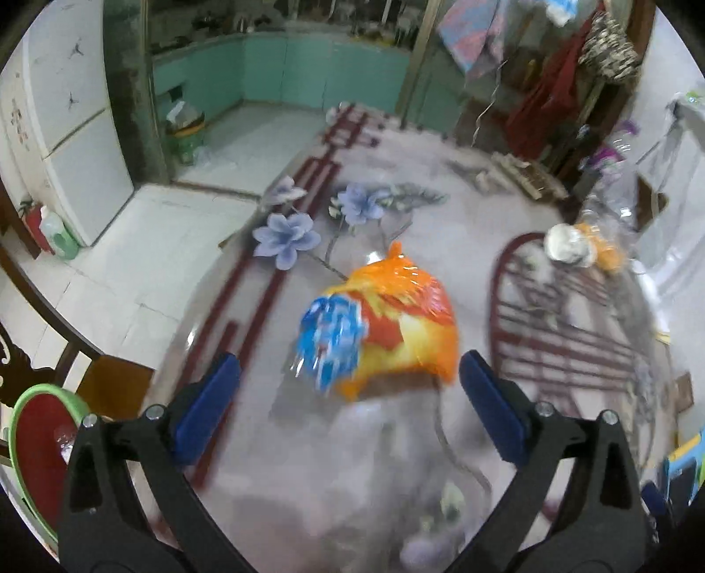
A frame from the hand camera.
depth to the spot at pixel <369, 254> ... 0.24 meters
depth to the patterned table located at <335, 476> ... 0.13 meters
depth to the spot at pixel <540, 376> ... 0.20 meters
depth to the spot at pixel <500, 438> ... 0.07 meters
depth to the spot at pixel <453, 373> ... 0.17 meters
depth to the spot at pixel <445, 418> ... 0.17 meters
